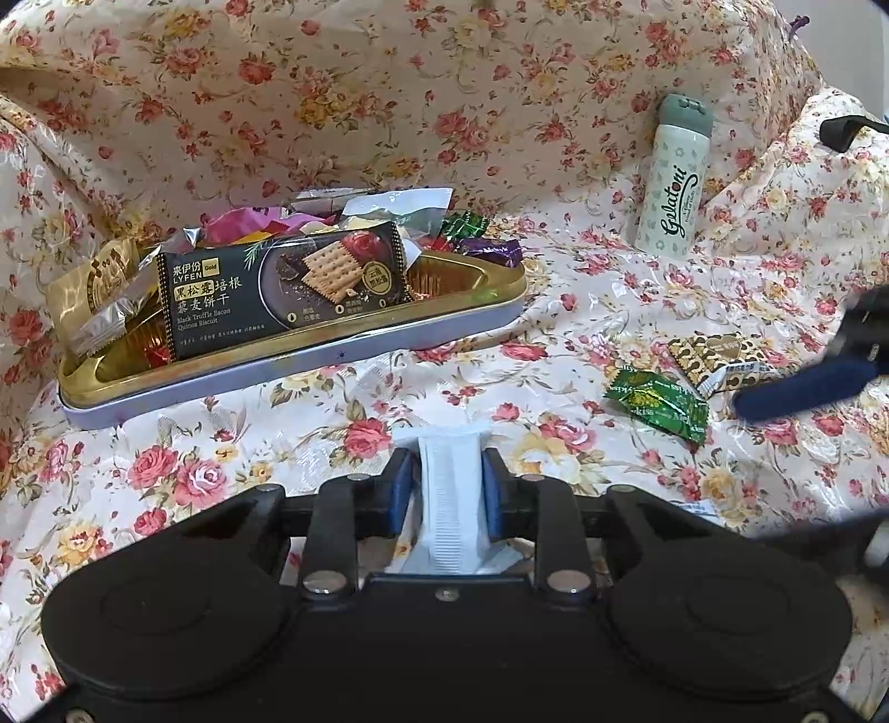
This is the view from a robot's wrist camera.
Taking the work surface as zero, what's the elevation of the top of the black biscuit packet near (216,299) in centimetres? Its top is 7 cm up.
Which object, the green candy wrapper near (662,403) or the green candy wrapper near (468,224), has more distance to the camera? The green candy wrapper near (468,224) is further.
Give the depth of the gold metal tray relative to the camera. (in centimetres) That's 24 cm.
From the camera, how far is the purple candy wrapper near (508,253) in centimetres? The purple candy wrapper near (508,253) sits about 26 cm away.
